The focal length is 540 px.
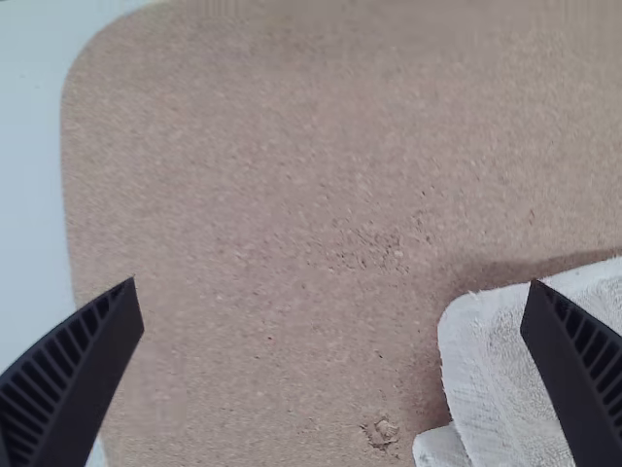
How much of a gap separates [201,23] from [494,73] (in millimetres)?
125

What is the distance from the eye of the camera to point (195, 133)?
0.202m

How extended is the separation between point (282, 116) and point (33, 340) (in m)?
0.147

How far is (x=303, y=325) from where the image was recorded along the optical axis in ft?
0.650

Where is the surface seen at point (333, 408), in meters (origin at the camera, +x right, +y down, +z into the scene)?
(-0.001, 0.063, 0.196)

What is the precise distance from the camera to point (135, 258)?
7.87 inches

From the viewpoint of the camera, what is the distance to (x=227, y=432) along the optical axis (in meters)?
0.196

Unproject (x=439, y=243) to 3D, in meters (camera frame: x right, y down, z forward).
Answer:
(0.039, 0.000, 0.200)

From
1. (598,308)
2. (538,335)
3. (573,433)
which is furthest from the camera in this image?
(598,308)

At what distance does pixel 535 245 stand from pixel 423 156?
0.186ft

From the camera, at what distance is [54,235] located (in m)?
0.202

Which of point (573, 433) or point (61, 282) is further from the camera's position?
point (61, 282)

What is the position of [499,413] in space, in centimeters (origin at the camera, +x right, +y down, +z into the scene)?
(6.3, 6.6, 18.8)

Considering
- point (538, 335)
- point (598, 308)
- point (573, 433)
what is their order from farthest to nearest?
point (598, 308) > point (538, 335) > point (573, 433)

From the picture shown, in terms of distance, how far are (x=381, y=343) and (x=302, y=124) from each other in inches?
3.48

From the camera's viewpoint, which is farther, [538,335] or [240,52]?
[240,52]

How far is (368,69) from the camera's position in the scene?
203mm

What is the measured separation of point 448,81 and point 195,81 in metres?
0.102

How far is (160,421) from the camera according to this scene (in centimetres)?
19.6

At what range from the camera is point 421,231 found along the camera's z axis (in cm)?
20.0

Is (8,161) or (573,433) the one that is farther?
(8,161)

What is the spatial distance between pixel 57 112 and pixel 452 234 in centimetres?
17.8

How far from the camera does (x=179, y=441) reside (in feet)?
0.641
